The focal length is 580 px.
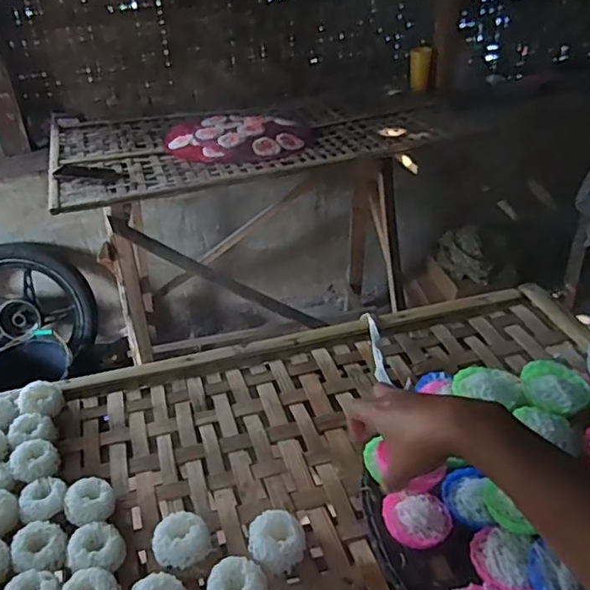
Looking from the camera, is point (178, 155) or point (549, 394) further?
point (178, 155)

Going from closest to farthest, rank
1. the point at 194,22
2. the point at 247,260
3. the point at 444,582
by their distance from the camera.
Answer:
the point at 444,582 < the point at 194,22 < the point at 247,260

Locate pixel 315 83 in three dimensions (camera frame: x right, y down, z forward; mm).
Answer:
(69, -785, 2171)

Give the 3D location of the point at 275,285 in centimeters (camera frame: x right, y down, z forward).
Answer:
(-9.0, -4.0, 251.3)

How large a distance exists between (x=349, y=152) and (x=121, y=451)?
3.793ft

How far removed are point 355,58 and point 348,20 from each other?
134mm

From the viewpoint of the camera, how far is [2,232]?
6.618ft

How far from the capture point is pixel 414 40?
216.4cm

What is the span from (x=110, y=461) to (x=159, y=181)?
0.97 metres

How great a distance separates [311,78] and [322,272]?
31.44 inches

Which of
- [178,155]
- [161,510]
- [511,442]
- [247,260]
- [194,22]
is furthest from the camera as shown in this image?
[247,260]

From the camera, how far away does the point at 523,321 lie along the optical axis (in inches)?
32.97

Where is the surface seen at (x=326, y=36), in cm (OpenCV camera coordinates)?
(10.5, -91.6, 208.4)

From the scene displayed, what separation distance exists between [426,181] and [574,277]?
2.292 ft

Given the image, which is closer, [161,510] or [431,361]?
[161,510]

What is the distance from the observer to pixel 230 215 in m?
2.27

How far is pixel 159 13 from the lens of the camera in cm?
191.7

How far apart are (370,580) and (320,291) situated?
205.4cm

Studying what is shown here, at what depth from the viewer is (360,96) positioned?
7.255ft

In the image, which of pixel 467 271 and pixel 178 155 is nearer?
pixel 178 155

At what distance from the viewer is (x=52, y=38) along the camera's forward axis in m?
1.87

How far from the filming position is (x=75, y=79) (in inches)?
76.90

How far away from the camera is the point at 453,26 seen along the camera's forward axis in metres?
2.18
